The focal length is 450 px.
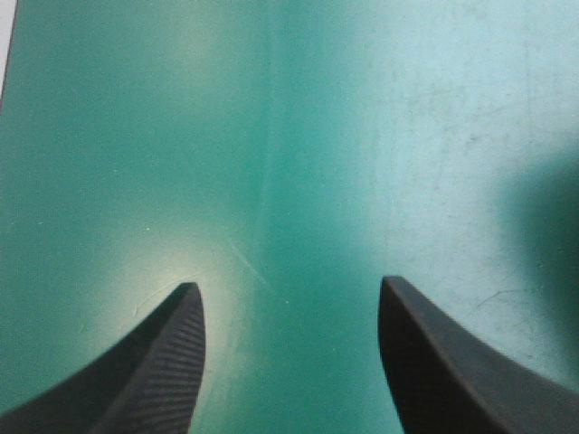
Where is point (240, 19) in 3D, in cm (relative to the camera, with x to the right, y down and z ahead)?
(-3.1, -11.9, 30.6)

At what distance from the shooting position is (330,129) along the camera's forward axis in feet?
0.935

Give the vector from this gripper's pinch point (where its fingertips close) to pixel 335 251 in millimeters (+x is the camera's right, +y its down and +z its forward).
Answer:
(28, 4, 154)

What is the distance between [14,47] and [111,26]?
77 mm

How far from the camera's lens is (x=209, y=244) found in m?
0.286

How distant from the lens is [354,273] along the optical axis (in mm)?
270

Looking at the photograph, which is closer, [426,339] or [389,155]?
[426,339]

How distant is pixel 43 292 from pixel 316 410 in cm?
19.1

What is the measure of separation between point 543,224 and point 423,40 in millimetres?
132

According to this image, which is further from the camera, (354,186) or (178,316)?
(354,186)

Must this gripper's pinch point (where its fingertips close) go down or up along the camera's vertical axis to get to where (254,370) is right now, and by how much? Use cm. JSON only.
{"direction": "down", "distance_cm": 7.4}

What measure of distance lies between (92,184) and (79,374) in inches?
9.83

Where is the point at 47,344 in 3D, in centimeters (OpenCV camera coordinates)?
(-15.4, 9.8, 29.3)

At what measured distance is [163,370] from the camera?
0.087m

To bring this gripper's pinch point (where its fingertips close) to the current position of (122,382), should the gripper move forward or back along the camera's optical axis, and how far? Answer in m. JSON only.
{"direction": "back", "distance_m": 0.047}

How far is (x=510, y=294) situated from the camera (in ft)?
0.838

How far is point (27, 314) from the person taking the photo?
0.298 m

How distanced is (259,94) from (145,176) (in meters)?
0.094

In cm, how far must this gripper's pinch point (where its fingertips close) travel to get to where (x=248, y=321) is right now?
16.4

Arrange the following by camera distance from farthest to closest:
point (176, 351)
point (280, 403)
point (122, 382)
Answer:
point (280, 403), point (176, 351), point (122, 382)

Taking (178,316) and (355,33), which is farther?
(355,33)

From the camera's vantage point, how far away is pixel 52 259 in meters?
0.301

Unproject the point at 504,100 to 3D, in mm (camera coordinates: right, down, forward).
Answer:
(131, -57, 272)

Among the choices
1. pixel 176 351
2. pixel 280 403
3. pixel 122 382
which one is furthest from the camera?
pixel 280 403

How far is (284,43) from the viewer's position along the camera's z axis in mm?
299

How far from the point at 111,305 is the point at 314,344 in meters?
0.132

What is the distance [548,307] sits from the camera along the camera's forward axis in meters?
0.251
